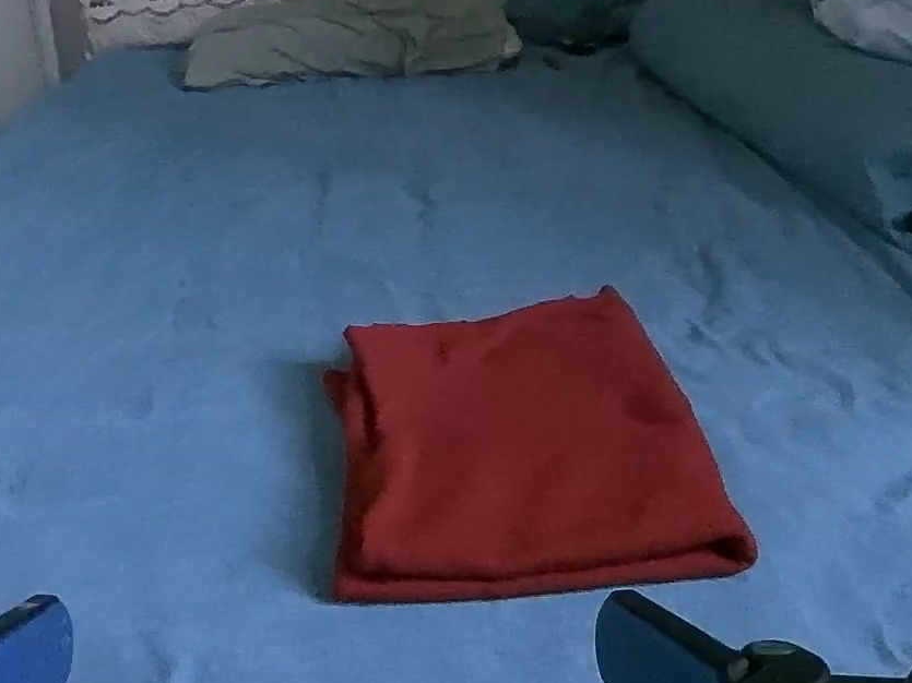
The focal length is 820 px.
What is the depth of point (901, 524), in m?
0.40
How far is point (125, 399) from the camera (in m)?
0.60
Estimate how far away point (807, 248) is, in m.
0.73
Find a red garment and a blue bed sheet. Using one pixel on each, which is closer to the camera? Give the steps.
Red garment: pixel (533, 450), depth ≈ 44.7 cm
Blue bed sheet: pixel (59, 381), depth ≈ 62.5 cm
Compare the depths: 44.7 < 62.5
Closer to the camera: red garment
